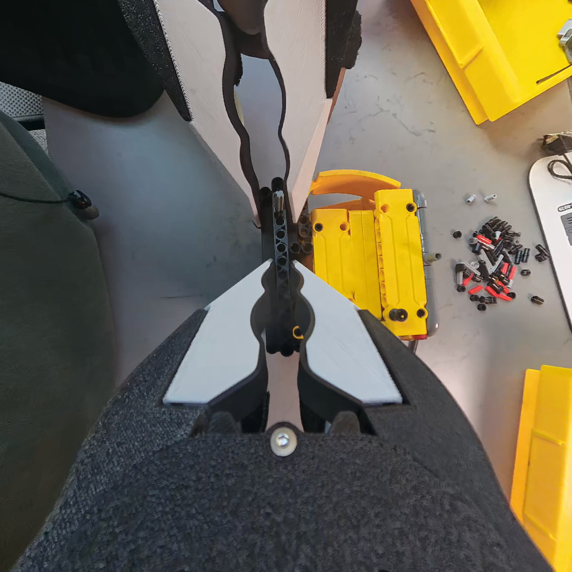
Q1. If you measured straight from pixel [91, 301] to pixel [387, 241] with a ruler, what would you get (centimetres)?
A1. 21.9

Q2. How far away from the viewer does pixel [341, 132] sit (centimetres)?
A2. 24.7

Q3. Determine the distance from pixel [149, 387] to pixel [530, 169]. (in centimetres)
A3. 42.1

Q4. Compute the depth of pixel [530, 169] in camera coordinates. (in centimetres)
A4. 28.0

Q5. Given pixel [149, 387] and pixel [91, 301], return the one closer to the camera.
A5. pixel [149, 387]

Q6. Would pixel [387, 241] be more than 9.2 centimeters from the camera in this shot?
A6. Yes

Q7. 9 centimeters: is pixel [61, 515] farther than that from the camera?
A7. No

